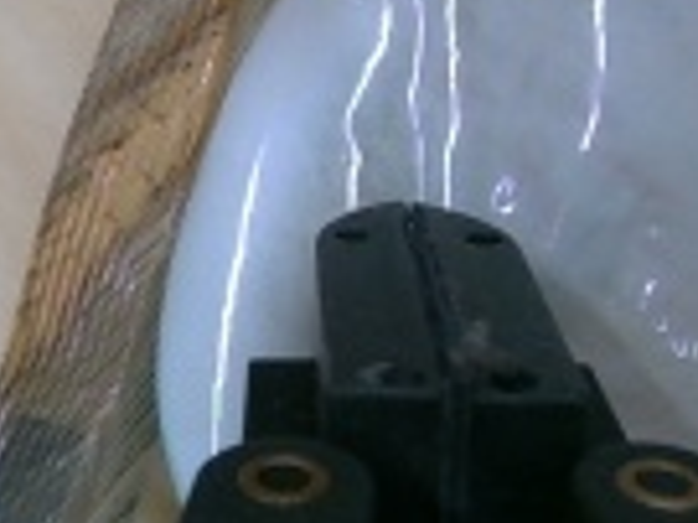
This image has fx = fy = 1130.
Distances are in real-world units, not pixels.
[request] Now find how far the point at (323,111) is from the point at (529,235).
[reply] ~2.6 centimeters
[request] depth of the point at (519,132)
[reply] ~12.6 centimeters
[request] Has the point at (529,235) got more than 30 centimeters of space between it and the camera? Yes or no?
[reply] no
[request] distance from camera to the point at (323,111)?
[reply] ~12.3 centimeters
